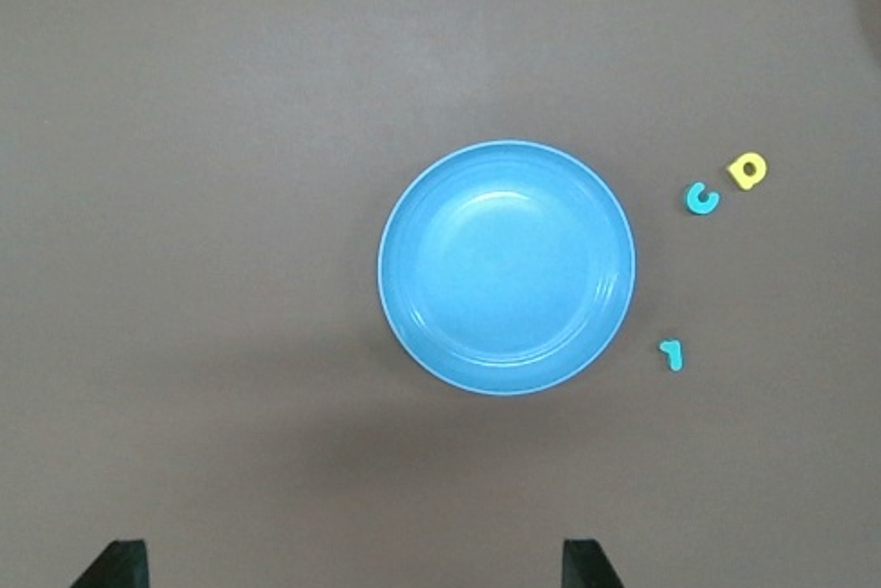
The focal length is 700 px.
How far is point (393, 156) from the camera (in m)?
0.552
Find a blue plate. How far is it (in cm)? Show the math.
Pixel: (507, 272)
Edges: (378, 266), (634, 266)
Span in pixels = 634 − 378 = 256 px
Actual span ≈ 19.6 cm
Depth = focal length × actual span ÷ span in pixels = 700 × 19.6 ÷ 256 = 53.6 cm
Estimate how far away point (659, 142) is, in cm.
54.8
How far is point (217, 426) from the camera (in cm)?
58.5
